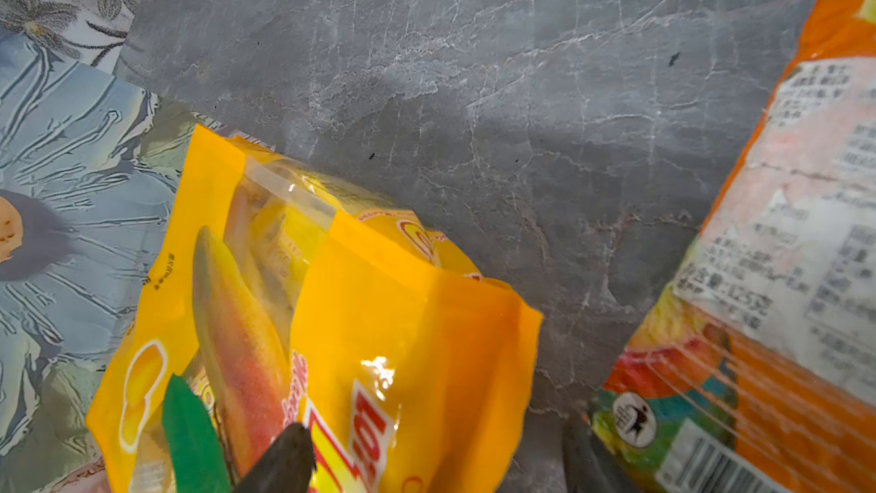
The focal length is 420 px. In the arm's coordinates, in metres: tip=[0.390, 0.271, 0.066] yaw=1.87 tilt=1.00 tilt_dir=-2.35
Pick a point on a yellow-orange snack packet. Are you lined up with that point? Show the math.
Yellow-orange snack packet: pixel (344, 327)
Where the gripper would land if it went straight down: (427, 447)
Offset right in the image ≈ -0.016 m
Offset up in the image ≈ 0.025 m
Image right, in the arm's axes = (cos(yaw), sin(yaw)) = (cos(1.87), sin(1.87)) = (-0.295, 0.956)
Image up, in the arm's axes = (-sin(yaw), cos(yaw)) = (-0.956, -0.295)
Move = offset right × image right + offset up × image up = -0.016 × (-0.295, 0.956) + 0.025 × (-0.956, -0.295) = (-0.019, -0.023) m
Goal = tip + move = (0.390, 0.271) + (-0.019, -0.023) = (0.371, 0.248) m
Length of the move = √((-0.019)² + (-0.023)²) = 0.030 m
Lined up (within 0.02 m)? 0.030 ≥ 0.02, so no
